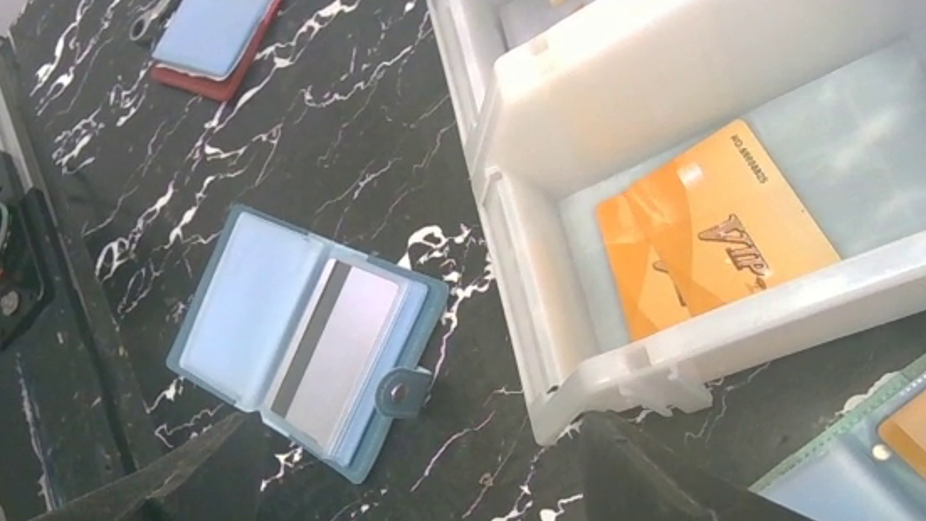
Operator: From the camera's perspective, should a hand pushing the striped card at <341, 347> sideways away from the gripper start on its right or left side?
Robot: right
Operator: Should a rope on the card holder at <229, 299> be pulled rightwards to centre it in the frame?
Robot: yes
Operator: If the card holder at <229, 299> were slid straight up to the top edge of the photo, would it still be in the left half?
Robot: yes
